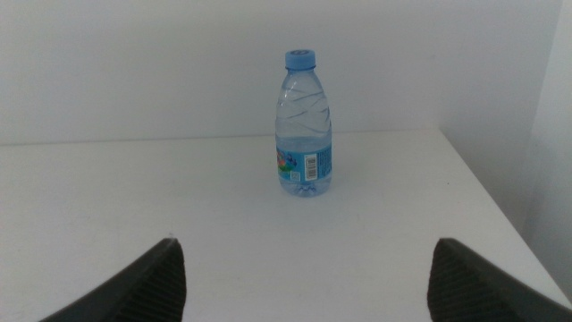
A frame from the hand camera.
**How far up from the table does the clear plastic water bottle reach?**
~16.4 cm

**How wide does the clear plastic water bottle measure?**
~6.1 cm

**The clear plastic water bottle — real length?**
~16.5 cm

